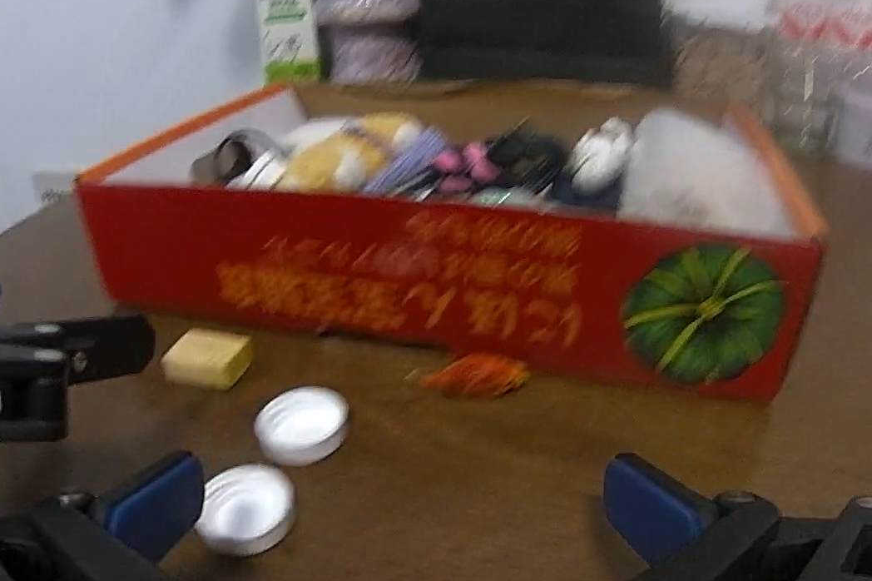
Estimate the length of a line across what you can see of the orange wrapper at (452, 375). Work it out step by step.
Real size ≈ 4.8 cm
Endpoints: (408, 375), (530, 375)
Size in pixels = 530 − 408 = 122 px
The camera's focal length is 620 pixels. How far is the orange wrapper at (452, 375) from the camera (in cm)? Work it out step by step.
Distance = focal length × real size ÷ size in pixels = 620 × 4.8 ÷ 122 = 24.4 cm
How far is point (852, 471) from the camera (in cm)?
17.5
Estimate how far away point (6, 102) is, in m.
1.114
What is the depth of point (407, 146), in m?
0.344
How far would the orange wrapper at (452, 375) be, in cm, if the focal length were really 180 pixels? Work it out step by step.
Distance = focal length × real size ÷ size in pixels = 180 × 4.8 ÷ 122 = 7.1 cm
